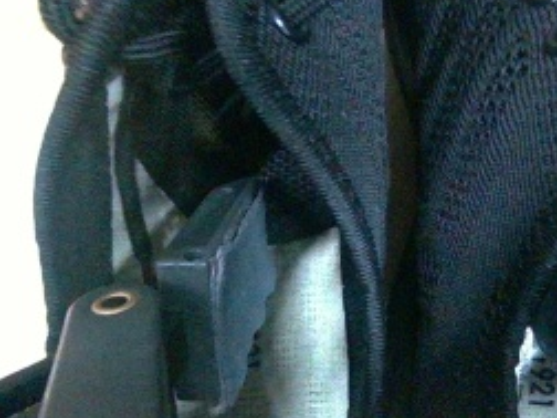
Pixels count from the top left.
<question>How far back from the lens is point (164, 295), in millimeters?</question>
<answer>74</answer>
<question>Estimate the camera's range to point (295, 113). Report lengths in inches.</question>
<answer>2.4</answer>
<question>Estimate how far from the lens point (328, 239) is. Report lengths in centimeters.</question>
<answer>13.9</answer>
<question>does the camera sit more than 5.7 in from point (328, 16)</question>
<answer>nope</answer>
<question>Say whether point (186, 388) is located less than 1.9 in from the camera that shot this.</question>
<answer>nope</answer>
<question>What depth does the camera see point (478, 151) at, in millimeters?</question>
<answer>85</answer>
